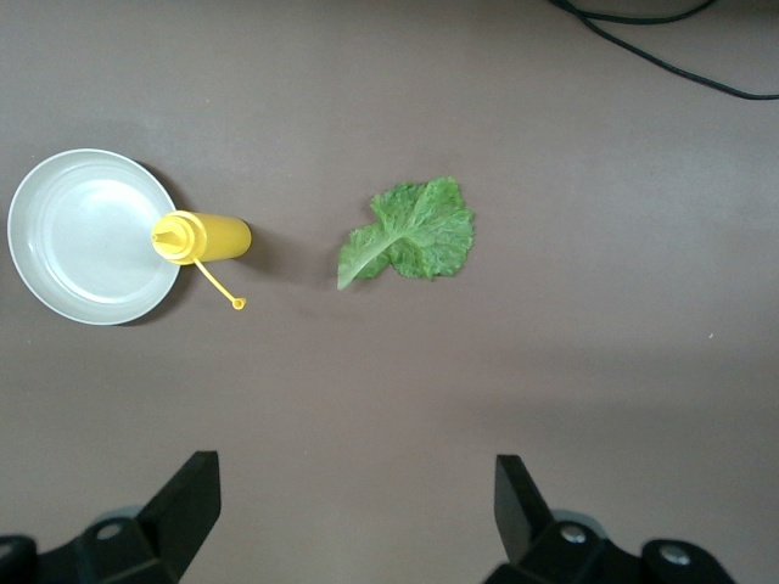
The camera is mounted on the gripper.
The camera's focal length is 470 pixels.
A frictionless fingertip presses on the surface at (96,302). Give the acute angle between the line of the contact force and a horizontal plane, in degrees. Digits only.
68
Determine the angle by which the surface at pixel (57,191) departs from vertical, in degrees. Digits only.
72
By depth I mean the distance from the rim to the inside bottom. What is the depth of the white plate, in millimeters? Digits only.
19
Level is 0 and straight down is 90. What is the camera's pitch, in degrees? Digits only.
82
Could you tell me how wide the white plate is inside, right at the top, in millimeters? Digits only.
180
